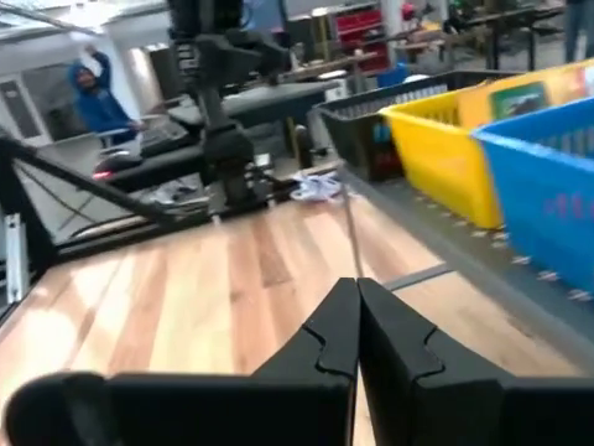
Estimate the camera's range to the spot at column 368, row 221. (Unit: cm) 61.7 centimetres
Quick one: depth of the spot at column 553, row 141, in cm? 17.5 centimetres
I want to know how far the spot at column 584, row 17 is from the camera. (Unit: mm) 3809 millimetres
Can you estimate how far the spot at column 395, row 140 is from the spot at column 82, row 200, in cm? 78.6 centimetres
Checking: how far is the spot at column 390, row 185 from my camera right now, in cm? 29.9 centimetres
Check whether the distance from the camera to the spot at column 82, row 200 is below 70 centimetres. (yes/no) no
